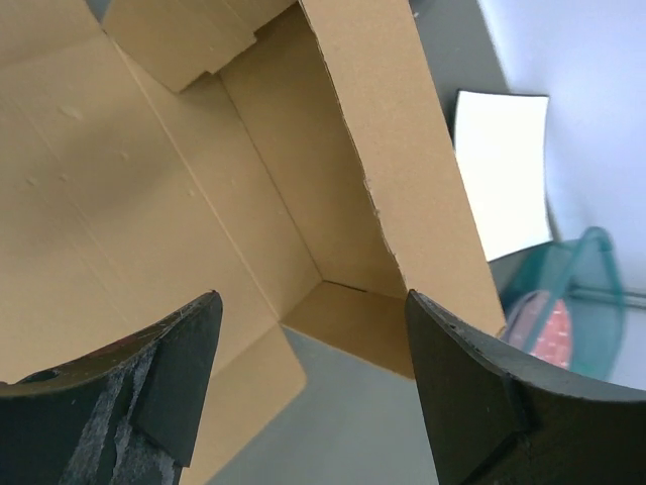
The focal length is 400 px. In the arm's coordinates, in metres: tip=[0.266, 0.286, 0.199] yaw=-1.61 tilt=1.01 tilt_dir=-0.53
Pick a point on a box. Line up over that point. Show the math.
Box: at (290, 191)
Spot straight below the gripper: (167, 266)
Offset right in the image ~ 0.093 m
Offset up in the image ~ 0.061 m
Image right, in the arm's axes = (cos(yaw), sin(yaw)) = (cos(-1.61), sin(-1.61)) = (-0.039, -0.999)
Image up, in the arm's axes = (-sin(yaw), cos(yaw)) = (0.999, -0.039)
Move = offset right * image right + offset up * image up = 0.093 * (-0.039, -0.999) + 0.061 * (0.999, -0.039) = (0.057, -0.095) m
Target = tip + move = (0.266, 0.286) + (0.057, -0.095) = (0.323, 0.191) m
Length of the move = sqrt(0.057**2 + (-0.095)**2) = 0.111 m
Lined up already (within 0.02 m)? 0.111 >= 0.02, so no
